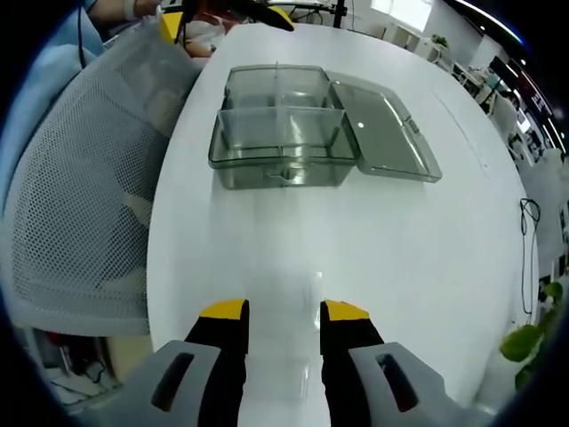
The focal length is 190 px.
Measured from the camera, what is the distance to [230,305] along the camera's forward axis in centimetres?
9.3

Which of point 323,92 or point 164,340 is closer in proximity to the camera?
point 164,340

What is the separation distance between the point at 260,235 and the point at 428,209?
194 millimetres

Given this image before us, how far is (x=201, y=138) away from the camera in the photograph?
0.193 metres

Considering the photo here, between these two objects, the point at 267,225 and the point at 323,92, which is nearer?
the point at 267,225

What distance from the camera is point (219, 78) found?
0.244 m

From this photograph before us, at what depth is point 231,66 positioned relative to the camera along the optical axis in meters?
0.262

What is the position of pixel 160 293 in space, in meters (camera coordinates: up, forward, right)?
(-0.068, 0.134, -0.113)

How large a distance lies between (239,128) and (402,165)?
0.544ft

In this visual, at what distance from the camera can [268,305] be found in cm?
13.8

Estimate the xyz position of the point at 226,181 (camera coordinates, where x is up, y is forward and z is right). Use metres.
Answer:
(0.031, 0.156, -0.051)

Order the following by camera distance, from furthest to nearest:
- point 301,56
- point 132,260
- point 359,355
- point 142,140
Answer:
point 301,56, point 142,140, point 132,260, point 359,355

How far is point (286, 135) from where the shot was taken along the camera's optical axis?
0.177 meters

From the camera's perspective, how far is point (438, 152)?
21.3 centimetres

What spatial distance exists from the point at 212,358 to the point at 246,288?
0.093m

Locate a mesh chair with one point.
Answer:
[89, 178]

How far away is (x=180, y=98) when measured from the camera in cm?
23.2

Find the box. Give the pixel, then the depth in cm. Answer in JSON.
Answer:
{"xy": [280, 134], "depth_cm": 17.4}

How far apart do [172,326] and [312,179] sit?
183 mm
